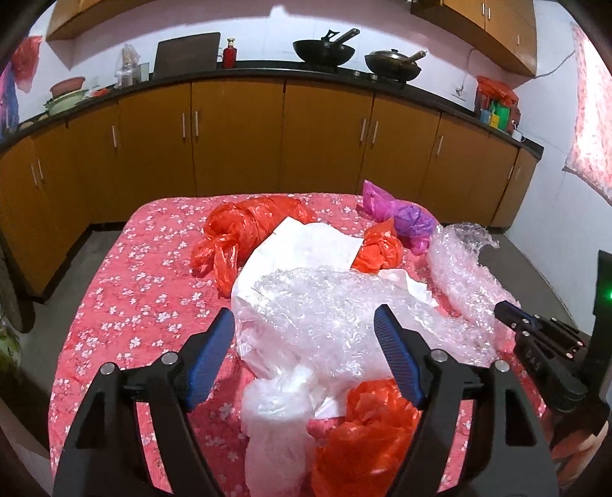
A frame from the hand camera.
The distance of the purple bag at (x=406, y=218) from the red flowered tablecloth at (x=145, y=275) is about 335 mm.
The distance of the point at (x=490, y=189) from the point at (x=466, y=94) is about 850 mm.
The distance of the point at (x=203, y=181) from the point at (x=397, y=131) is about 919 mm.
